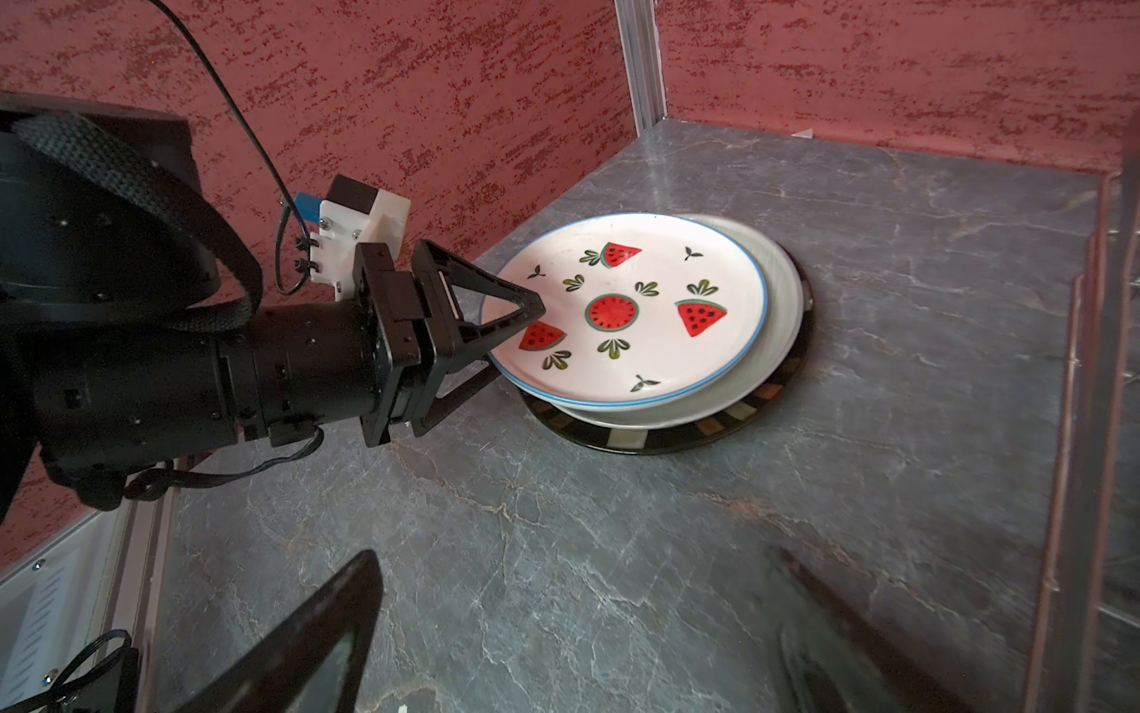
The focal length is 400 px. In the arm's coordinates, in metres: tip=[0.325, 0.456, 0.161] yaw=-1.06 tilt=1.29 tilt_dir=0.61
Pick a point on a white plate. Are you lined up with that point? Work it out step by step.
White plate: pixel (655, 293)
Where the gripper would land, going straight down: (659, 683)
Gap right in the picture ≈ 0.042 m
Gap up in the picture ≈ 0.215 m
Picture right, in the arm's axes = (cos(yaw), sin(yaw)) = (cos(-1.06), sin(-1.06)) = (0.489, -0.872)
Picture up, in the arm's axes = (-sin(yaw), cos(yaw)) = (0.872, 0.489)
Move = gap right × picture right + gap up × picture up = 0.042 × (0.489, -0.872) + 0.215 × (0.872, 0.489) = (0.208, 0.069) m
Goal = tip + move = (0.325, 0.456) + (0.208, 0.069) = (0.533, 0.525) m
Distance to move = √(0.208² + 0.069²) = 0.219 m
Lined up (within 0.02 m)? 0.219 ≥ 0.02, so no
